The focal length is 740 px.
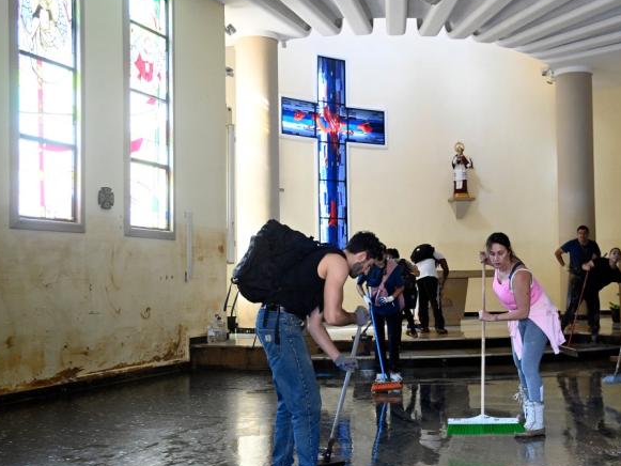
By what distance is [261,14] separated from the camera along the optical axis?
1180 centimetres

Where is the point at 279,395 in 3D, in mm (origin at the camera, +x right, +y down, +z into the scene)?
(-166, 877, 4002)

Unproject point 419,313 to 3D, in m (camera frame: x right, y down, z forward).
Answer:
(1.76, 1.30, 11.89)

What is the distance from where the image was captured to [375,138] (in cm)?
1618

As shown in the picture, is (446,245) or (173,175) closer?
(173,175)

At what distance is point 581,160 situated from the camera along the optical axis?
1457cm

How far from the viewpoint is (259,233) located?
387cm

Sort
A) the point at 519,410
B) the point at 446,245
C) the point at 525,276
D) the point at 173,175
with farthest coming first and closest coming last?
1. the point at 446,245
2. the point at 173,175
3. the point at 519,410
4. the point at 525,276

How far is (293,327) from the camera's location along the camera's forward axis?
385 cm

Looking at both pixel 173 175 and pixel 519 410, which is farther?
pixel 173 175

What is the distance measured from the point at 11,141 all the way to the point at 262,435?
4.18m

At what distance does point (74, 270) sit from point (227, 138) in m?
5.63

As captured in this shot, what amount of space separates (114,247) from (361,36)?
29.7 feet

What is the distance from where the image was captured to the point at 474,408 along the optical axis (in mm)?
6515

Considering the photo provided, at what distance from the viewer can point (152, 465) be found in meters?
4.74

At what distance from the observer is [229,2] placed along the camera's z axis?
1140 cm

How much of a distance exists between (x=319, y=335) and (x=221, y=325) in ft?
24.1

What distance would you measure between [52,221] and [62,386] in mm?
1788

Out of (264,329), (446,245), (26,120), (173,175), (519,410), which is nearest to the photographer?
(264,329)

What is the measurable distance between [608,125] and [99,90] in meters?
12.0

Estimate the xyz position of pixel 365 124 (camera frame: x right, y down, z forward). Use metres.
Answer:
(1.19, -2.35, 16.12)

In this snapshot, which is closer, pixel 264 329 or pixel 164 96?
pixel 264 329

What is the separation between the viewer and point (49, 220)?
8155 millimetres
